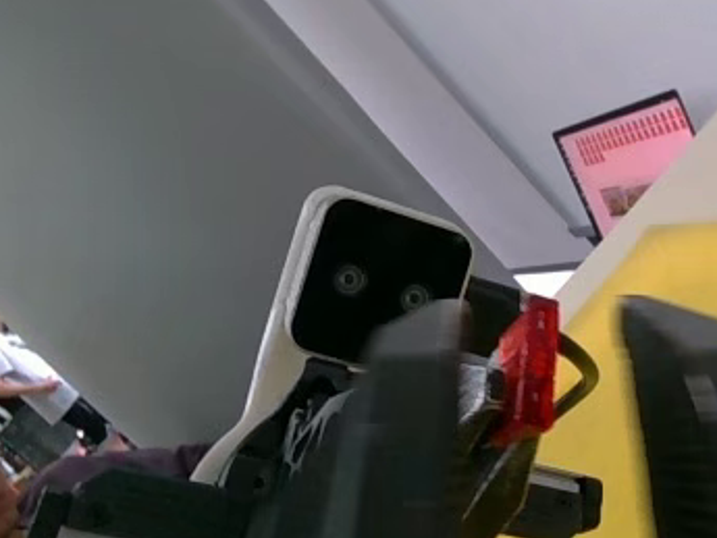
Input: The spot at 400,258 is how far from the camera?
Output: Around 0.223 m
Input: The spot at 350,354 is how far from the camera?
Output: Around 0.215 m
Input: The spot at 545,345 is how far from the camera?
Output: Around 0.096 m
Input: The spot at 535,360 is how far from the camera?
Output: Around 0.096 m
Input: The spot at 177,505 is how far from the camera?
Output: Around 0.182 m
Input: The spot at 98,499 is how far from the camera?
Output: Around 0.173 m
